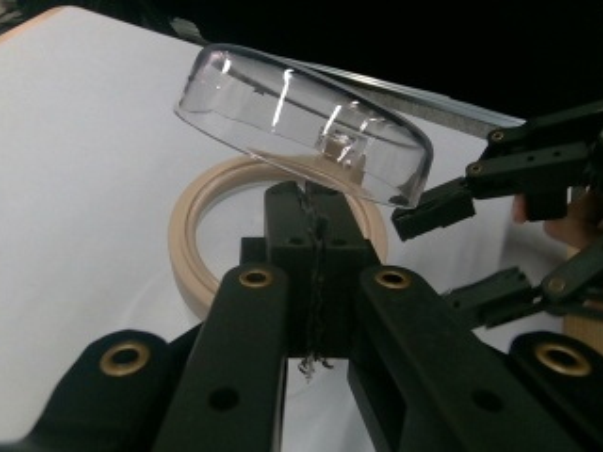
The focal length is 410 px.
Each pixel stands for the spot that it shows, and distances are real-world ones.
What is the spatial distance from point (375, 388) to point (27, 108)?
13.98 inches

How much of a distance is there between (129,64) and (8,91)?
10.2 centimetres

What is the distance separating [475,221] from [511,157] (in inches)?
3.58

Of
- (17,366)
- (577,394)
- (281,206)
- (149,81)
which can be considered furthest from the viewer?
(149,81)

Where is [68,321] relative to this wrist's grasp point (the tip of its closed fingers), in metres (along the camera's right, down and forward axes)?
(-0.124, 0.056, 0.105)

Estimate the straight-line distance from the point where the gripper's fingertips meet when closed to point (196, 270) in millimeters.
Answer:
40

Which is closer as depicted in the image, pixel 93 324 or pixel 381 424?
pixel 381 424

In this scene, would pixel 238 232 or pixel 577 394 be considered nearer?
pixel 577 394

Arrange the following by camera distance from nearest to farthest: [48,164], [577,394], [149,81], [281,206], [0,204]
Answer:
[577,394] → [281,206] → [0,204] → [48,164] → [149,81]

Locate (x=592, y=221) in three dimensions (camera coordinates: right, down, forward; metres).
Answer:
(0.148, -0.002, 0.218)

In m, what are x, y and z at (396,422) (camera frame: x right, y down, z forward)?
(0.016, 0.033, 0.071)

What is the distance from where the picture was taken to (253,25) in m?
1.232

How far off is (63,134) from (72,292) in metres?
0.142

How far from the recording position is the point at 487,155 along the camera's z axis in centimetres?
21.9

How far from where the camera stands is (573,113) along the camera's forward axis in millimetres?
199

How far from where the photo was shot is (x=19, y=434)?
0.178m

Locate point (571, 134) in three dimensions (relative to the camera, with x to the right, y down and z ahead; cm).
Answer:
(12.7, -4.3, 20.1)

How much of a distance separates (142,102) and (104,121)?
36 millimetres

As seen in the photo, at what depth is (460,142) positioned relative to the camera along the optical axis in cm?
33.9

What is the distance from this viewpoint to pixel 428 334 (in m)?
0.064

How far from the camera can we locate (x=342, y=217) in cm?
10.0

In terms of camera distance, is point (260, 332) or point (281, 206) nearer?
point (260, 332)

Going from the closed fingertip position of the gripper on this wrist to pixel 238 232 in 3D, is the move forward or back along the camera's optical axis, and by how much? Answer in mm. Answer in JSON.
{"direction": "forward", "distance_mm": 154}

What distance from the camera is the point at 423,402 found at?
0.181ft

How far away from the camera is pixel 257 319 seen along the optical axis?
0.218 feet

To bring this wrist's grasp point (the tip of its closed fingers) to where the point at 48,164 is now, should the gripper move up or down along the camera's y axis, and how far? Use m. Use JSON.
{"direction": "up", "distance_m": 0.039}

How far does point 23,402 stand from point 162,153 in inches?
7.10
